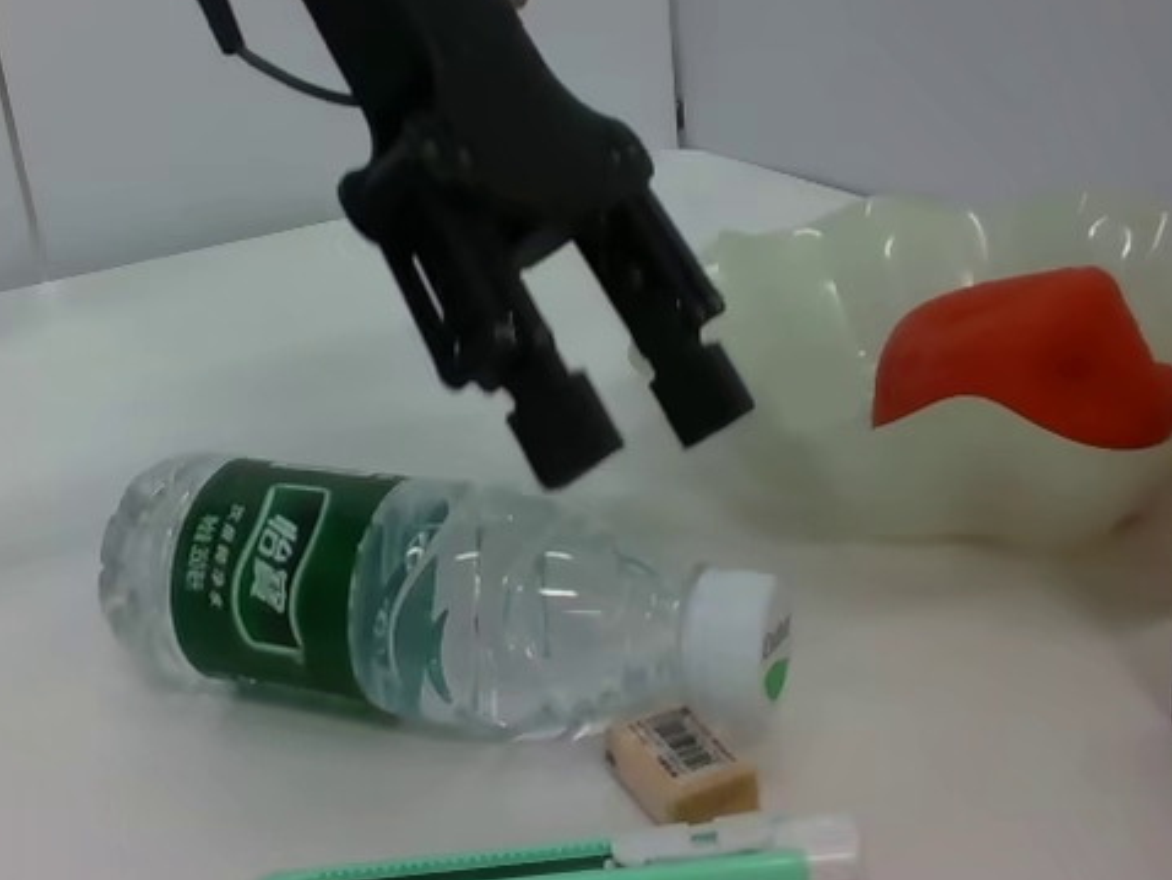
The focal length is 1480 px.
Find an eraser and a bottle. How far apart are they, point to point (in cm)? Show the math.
Eraser: pixel (682, 758), depth ≈ 33.4 cm
Bottle: pixel (405, 594), depth ≈ 35.6 cm
Difference in the image plane ≈ 7.0 cm
Depth difference = 35.6 − 33.4 = 2.2 cm
Total distance = √(difference in the image plane² + depth difference²) = √(7.0² + 2.2²) = 7.3 cm
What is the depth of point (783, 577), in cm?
43.1
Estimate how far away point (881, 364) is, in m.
0.47
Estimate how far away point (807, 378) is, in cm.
53.4
